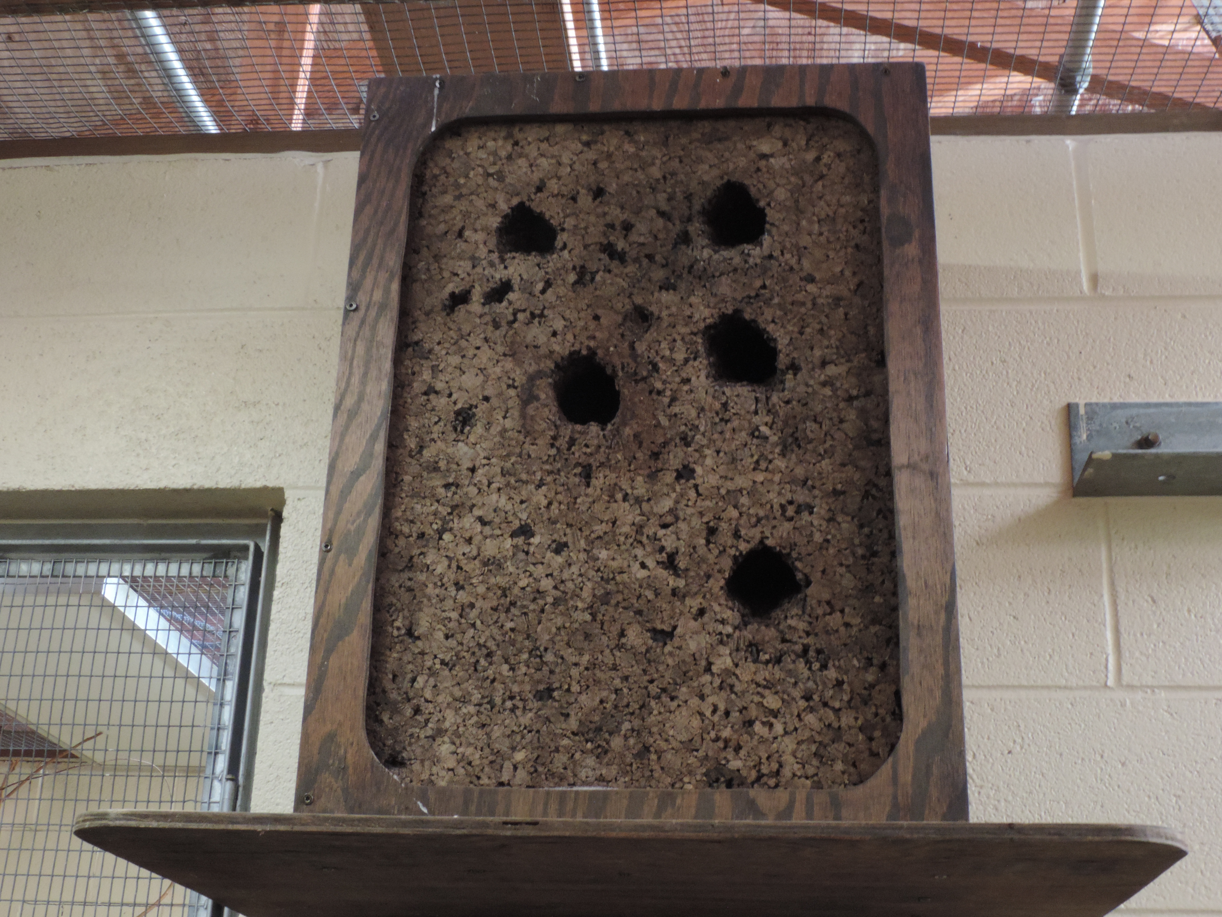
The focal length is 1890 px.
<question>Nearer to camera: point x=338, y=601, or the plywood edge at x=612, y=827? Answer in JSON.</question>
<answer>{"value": "plywood edge at x=612, y=827"}</answer>
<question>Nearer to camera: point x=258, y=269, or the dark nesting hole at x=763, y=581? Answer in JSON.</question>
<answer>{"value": "dark nesting hole at x=763, y=581"}</answer>
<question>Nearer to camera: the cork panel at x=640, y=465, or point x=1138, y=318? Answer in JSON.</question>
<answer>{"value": "cork panel at x=640, y=465"}</answer>
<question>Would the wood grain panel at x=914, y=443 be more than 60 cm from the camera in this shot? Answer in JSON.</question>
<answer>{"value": true}</answer>
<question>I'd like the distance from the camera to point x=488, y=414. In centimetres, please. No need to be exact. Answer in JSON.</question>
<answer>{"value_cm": 159}</answer>
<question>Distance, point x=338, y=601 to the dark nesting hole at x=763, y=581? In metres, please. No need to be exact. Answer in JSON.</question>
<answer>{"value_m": 0.36}</answer>
